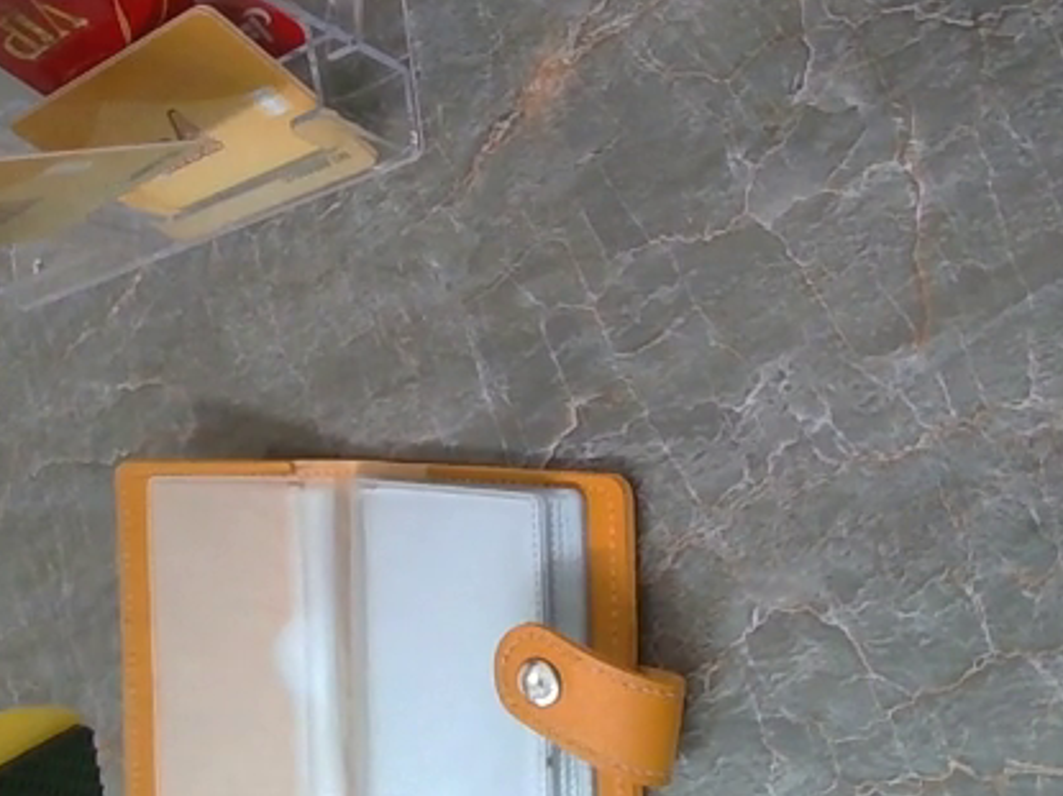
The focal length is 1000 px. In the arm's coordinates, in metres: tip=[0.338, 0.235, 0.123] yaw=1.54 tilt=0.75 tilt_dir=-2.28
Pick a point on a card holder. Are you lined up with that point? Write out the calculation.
Card holder: pixel (339, 628)
Where the gripper would land if lowered straight down: (940, 567)
Error right in the picture ≈ -0.145 m
Error up in the picture ≈ -0.030 m
Picture right, in the arm's axes = (cos(yaw), sin(yaw)) = (cos(1.54), sin(1.54)) = (0.031, 1.000)
Picture up, in the arm's axes = (-sin(yaw), cos(yaw)) = (-1.000, 0.031)
Move = error right * picture right + error up * picture up = -0.145 * (0.031, 1.000) + (-0.030) * (-1.000, 0.031) = (0.026, -0.146) m
Target = tip + move = (0.338, 0.235) + (0.026, -0.146) = (0.364, 0.089) m
Length of the move = sqrt(0.026^2 + (-0.146)^2) = 0.148 m
Lined up (within 0.02 m)? 0.148 >= 0.02, so no
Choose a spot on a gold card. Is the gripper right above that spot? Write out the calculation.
Gold card: pixel (190, 85)
Where the gripper would land if lowered straight down: (940, 567)
Error right in the picture ≈ -0.159 m
Error up in the picture ≈ 0.102 m
Picture right, in the arm's axes = (cos(yaw), sin(yaw)) = (cos(1.54), sin(1.54)) = (0.031, 1.000)
Picture up, in the arm's axes = (-sin(yaw), cos(yaw)) = (-1.000, 0.031)
Move = error right * picture right + error up * picture up = -0.159 * (0.031, 1.000) + 0.102 * (-1.000, 0.031) = (-0.107, -0.156) m
Target = tip + move = (0.338, 0.235) + (-0.107, -0.156) = (0.231, 0.079) m
Length of the move = sqrt((-0.107)^2 + (-0.156)^2) = 0.189 m
Lined up (within 0.02 m)? 0.189 >= 0.02, so no
